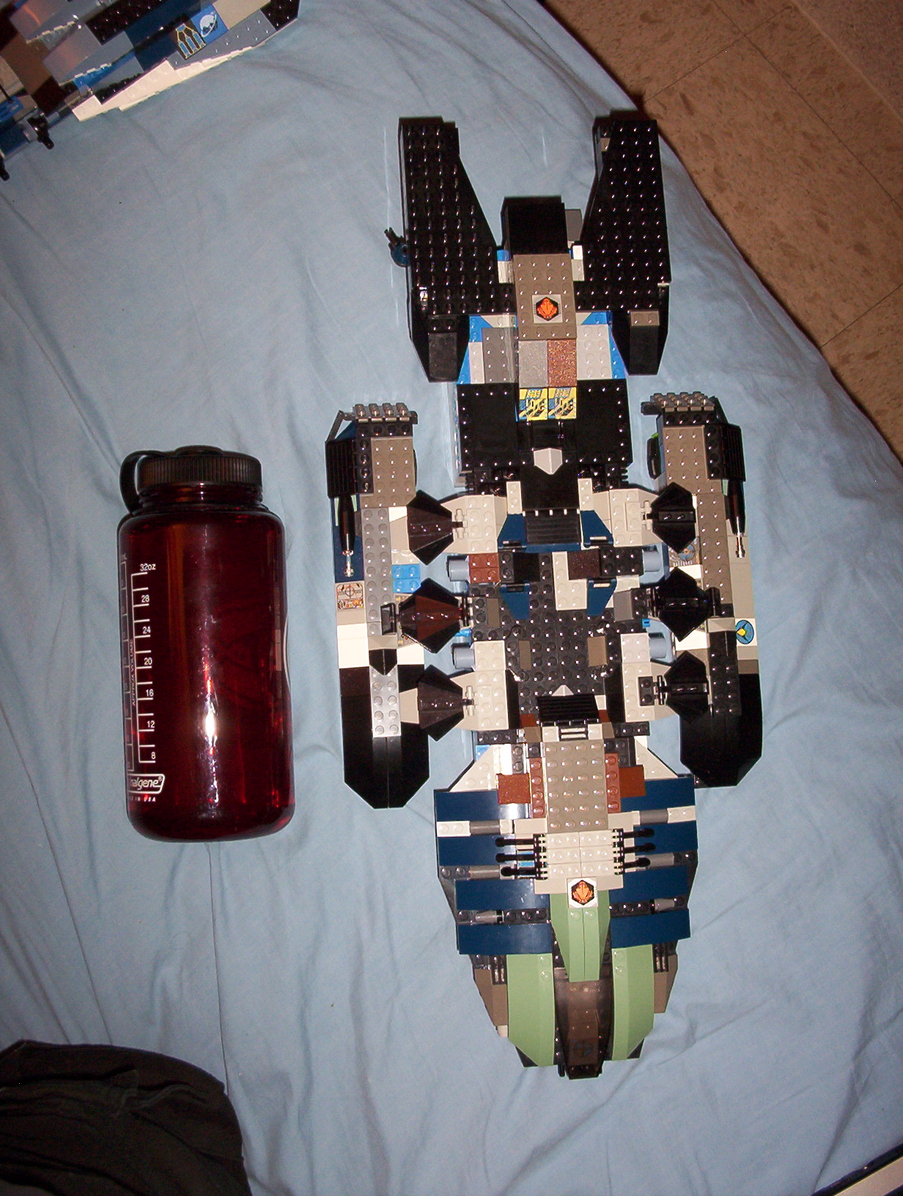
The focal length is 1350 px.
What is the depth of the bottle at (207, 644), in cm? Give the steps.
Edges: (197, 444), (212, 841)
Real span: about 21.4 cm
Span in pixels = sqrt((212 - 197)^2 + (841 - 444)^2) = 397 px
Depth = focal length * real span / span in pixels = 1350 * 21.4 / 397 = 72.8 cm
